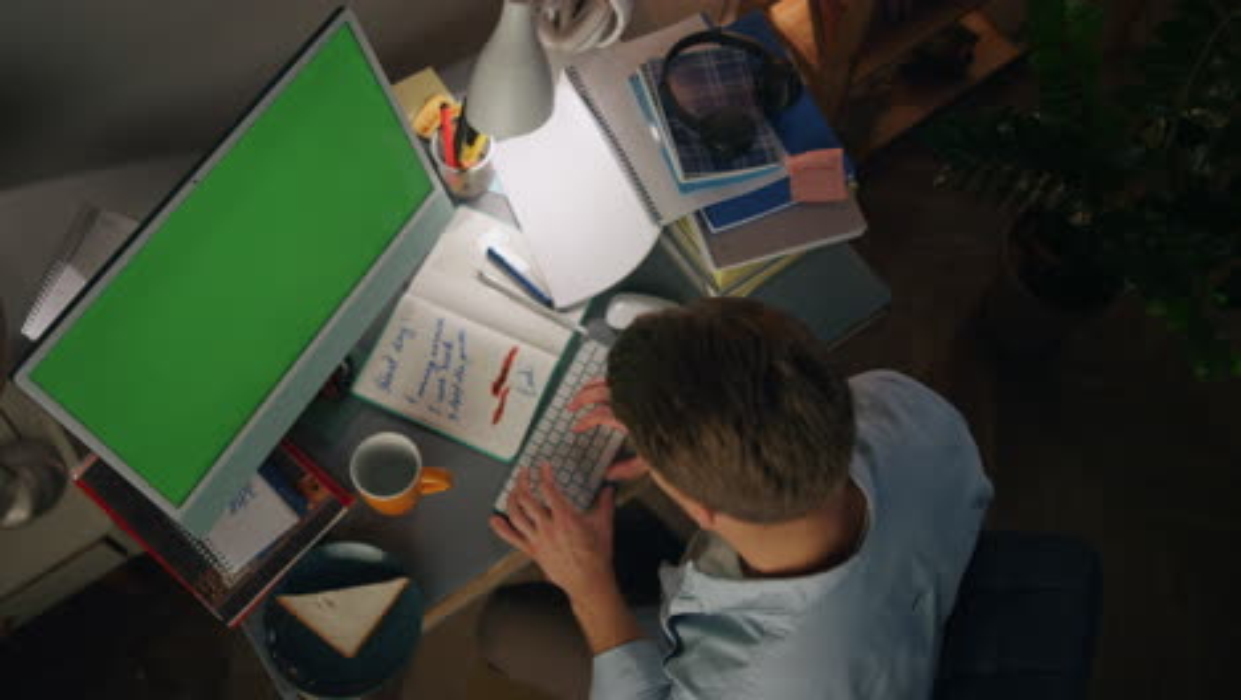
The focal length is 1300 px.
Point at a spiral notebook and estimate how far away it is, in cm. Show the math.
Position in the image: (229, 550)
Endpoints: (118, 526), (343, 515)
Size in pixels = sqrt((343 - 118)^2 + (526 - 515)^2) = 225 px
Physical size: about 24.8 cm
Depth = focal length * physical size / size in pixels = 1300 * 24.8 / 225 = 143.3 cm
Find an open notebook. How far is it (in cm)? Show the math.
Position in the image: (465, 346)
Endpoints: (462, 441), (468, 208)
Size in pixels = sqrt((468 - 462)^2 + (441 - 208)^2) = 233 px
Physical size: about 28.0 cm
Depth = focal length * physical size / size in pixels = 1300 * 28.0 / 233 = 156.2 cm
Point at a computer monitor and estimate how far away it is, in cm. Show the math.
Position in the image: (245, 282)
Endpoints: (112, 462), (388, 86)
Size in pixels = sqrt((388 - 112)^2 + (462 - 86)^2) = 466 px
Physical size: about 45.5 cm
Depth = focal length * physical size / size in pixels = 1300 * 45.5 / 466 = 126.9 cm
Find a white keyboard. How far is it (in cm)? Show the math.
Position in the image: (568, 444)
Endpoints: (539, 497), (597, 343)
Size in pixels = sqrt((597 - 539)^2 + (497 - 343)^2) = 165 px
Physical size: about 19.3 cm
Depth = focal length * physical size / size in pixels = 1300 * 19.3 / 165 = 152.1 cm
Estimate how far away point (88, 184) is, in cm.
149.7
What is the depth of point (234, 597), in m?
1.416
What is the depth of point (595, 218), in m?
1.572
